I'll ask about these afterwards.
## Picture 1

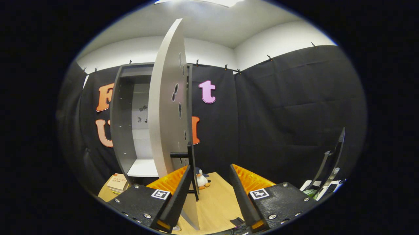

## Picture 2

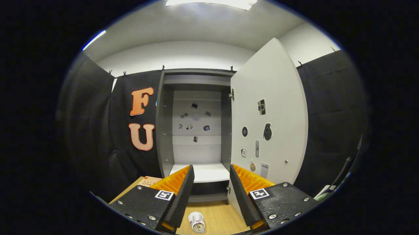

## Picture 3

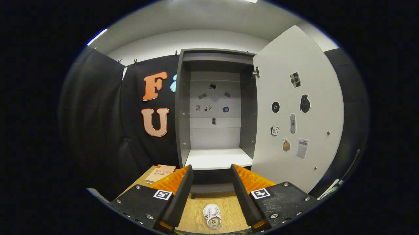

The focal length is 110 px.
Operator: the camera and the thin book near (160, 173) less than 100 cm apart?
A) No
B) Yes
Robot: B
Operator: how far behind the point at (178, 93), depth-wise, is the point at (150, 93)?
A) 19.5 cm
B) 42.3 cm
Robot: B
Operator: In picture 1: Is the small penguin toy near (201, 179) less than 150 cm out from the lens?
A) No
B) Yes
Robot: B
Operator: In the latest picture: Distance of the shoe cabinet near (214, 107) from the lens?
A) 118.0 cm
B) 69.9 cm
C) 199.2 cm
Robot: B
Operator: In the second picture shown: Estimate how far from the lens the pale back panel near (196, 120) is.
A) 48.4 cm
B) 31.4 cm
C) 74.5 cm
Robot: C
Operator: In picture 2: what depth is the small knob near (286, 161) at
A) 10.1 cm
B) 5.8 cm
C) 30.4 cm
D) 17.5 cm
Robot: D
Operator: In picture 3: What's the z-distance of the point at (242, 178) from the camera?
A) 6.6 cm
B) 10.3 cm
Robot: B
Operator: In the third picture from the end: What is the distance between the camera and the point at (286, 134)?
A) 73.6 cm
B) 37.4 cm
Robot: A
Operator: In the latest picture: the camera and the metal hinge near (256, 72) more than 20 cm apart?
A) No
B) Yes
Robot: B
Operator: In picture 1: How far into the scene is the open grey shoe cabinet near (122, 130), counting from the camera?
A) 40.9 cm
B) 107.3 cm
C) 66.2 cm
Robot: A
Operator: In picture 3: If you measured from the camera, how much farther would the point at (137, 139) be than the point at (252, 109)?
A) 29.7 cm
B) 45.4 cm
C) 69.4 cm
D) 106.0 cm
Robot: A
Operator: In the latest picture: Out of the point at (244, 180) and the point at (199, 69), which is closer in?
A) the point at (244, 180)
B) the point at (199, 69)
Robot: A
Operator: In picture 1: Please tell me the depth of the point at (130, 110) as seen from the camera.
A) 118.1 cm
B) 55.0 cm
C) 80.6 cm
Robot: B
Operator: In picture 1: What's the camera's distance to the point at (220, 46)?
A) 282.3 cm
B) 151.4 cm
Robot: B
